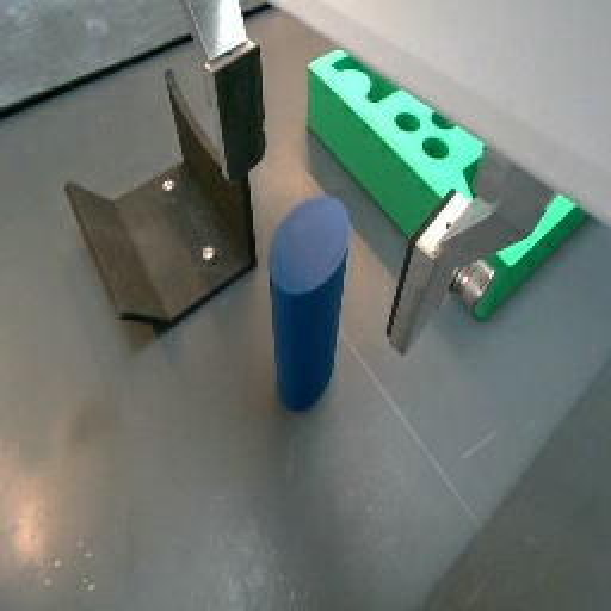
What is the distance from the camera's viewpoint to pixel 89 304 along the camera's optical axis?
29.0 cm

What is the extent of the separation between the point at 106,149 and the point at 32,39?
0.138m

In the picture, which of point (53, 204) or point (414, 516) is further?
point (53, 204)

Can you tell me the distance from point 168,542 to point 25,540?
8.5cm

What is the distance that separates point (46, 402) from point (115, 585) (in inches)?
4.32

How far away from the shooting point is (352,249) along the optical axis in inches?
12.45

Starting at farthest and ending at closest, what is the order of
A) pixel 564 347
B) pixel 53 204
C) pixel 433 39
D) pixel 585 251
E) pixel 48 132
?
1. pixel 48 132
2. pixel 53 204
3. pixel 585 251
4. pixel 564 347
5. pixel 433 39

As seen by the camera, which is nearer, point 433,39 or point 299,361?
point 433,39

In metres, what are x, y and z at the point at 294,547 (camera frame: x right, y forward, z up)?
(-0.002, 0.215, -0.106)

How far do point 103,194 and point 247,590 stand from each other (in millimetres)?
286

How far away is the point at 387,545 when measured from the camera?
21.6 cm

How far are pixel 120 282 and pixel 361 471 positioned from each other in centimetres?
19.0

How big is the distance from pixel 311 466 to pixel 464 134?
9.15 inches

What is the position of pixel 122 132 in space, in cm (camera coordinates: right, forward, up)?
(-18.4, 38.7, 13.6)

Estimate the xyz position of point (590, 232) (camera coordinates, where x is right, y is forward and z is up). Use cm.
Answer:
(25.7, 32.5, 4.8)

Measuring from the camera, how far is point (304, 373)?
0.722 ft

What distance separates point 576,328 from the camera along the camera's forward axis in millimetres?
281

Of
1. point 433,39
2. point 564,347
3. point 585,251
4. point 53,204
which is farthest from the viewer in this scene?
point 53,204

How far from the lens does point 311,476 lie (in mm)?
234

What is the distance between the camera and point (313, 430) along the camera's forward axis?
0.809 ft

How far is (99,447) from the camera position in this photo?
241 mm

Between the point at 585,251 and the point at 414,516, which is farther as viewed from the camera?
the point at 585,251

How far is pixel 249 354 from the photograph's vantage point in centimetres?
27.2
